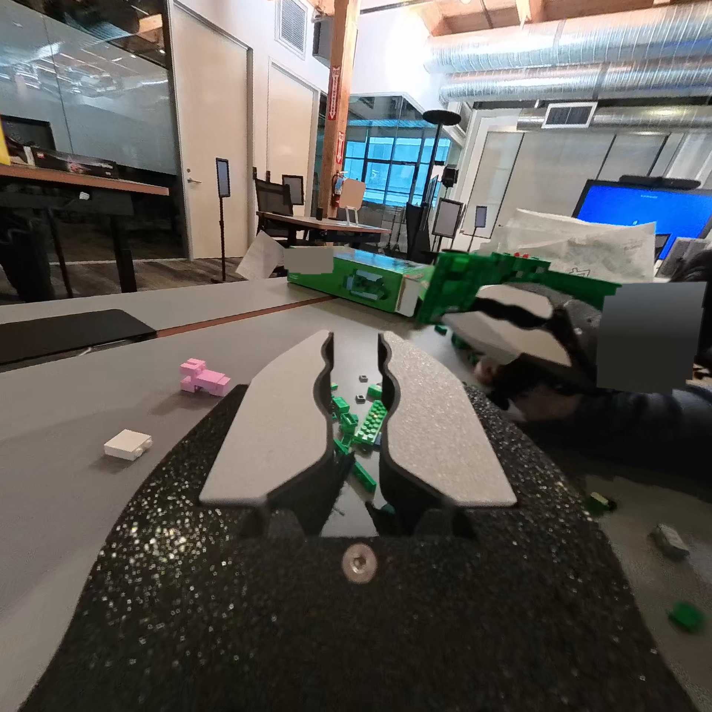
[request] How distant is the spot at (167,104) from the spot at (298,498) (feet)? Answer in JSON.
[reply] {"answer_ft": 14.6}
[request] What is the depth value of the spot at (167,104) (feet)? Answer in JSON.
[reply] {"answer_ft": 10.1}
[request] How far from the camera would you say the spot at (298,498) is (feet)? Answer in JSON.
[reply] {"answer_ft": 0.2}
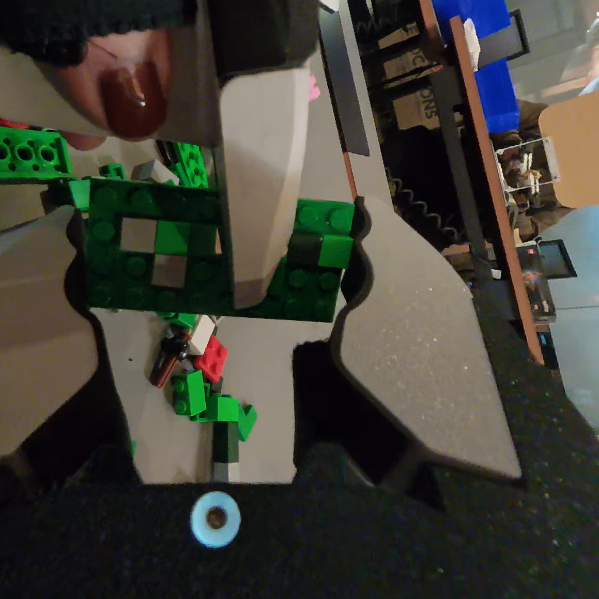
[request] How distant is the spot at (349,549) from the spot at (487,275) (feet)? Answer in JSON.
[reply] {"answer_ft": 5.5}
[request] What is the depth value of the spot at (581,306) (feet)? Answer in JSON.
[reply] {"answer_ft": 11.8}
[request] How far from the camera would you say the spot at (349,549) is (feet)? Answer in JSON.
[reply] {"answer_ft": 0.2}
